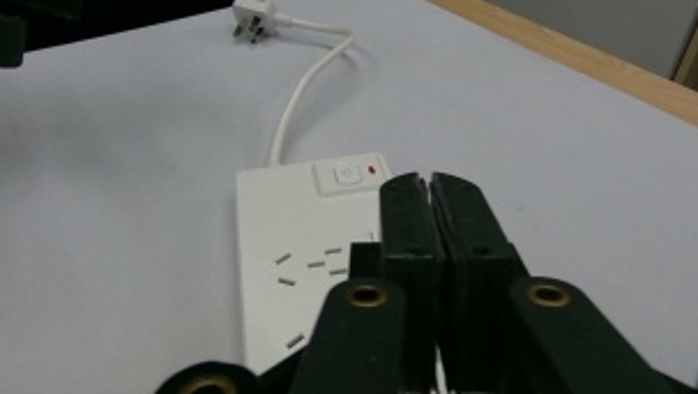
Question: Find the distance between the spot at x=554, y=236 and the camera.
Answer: ~271 mm

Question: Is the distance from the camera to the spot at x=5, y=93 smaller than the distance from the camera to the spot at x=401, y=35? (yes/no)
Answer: Yes

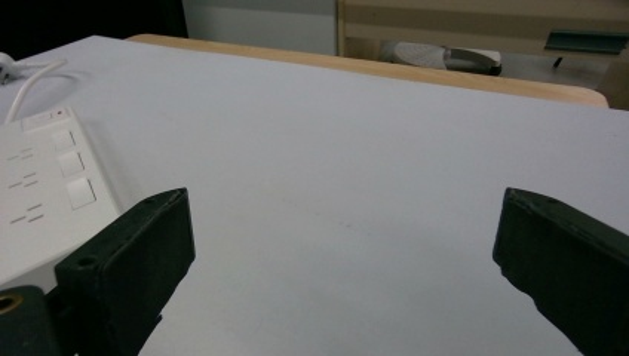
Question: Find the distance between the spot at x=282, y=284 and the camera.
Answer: ~179 mm

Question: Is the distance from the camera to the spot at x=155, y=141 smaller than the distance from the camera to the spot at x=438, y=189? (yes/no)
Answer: No

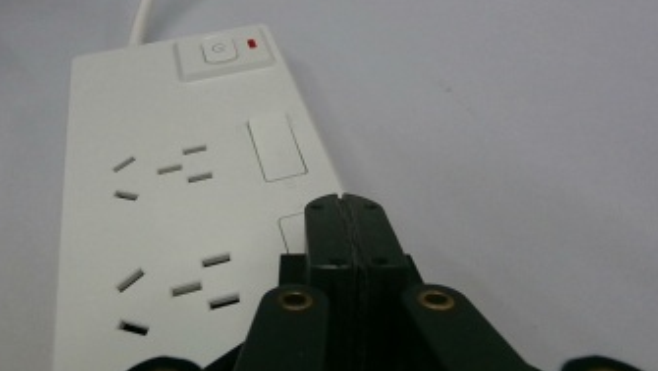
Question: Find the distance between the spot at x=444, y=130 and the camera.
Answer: ~185 mm

